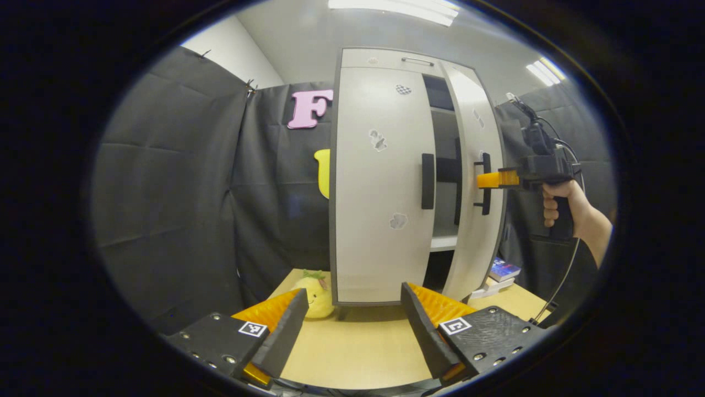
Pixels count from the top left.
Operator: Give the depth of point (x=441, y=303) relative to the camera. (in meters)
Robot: It's 0.082 meters away.
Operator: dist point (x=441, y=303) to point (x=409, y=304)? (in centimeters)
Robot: About 2.3 centimeters.
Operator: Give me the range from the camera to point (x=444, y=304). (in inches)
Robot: Roughly 3.2 inches.
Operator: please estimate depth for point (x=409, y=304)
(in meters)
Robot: About 0.097 meters.
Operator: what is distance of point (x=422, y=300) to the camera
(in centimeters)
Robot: Its depth is about 9.0 centimeters.
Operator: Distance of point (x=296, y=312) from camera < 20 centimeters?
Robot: yep
